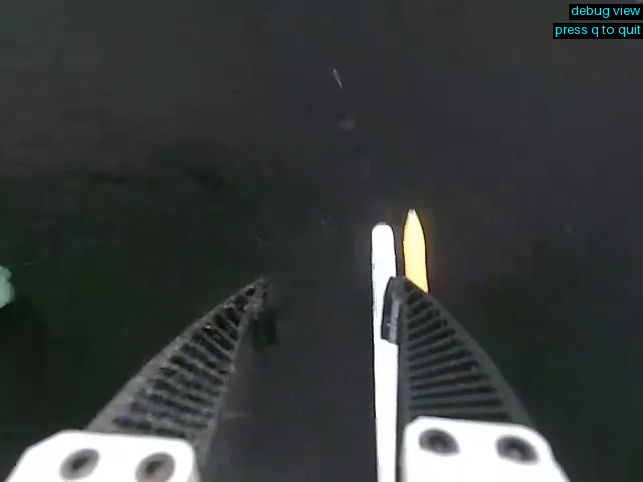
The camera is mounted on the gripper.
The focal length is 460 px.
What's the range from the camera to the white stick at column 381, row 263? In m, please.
0.243 m or so.

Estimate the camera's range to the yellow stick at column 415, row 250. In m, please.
That's 0.248 m.

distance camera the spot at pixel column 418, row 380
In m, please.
Somewhere near 0.093 m.

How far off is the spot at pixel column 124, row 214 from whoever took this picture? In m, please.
About 0.236 m from the camera.

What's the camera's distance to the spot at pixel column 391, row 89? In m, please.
It's roughly 0.276 m from the lens.

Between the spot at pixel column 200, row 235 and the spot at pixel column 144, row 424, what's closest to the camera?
The spot at pixel column 144, row 424, I think.

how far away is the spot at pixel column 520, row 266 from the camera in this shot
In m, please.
The camera is 0.253 m from the spot at pixel column 520, row 266.

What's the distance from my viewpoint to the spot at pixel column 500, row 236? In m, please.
Maybe 0.257 m.

